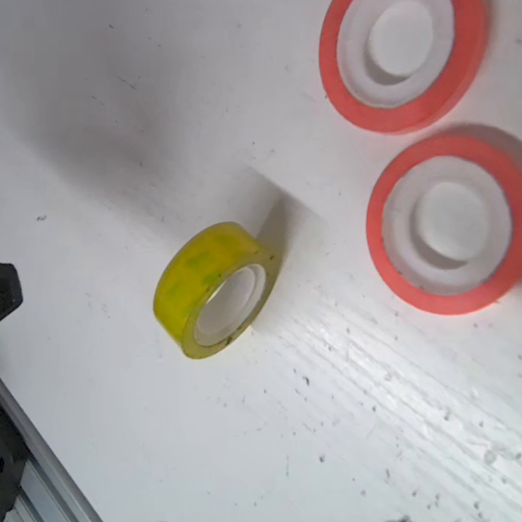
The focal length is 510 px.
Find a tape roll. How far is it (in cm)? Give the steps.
Location: (217, 278)
Endpoints: (172, 337), (255, 239)
Size in the image = √((255 − 172)² + (337 − 239)²) = 128 px
Real size ≈ 4.3 cm
Distance = focal length × real size / size in the image = 510 × 4.3 / 128 = 17.1 cm
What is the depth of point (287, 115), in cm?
19.4
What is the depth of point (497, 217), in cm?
15.0
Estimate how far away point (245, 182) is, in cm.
20.7
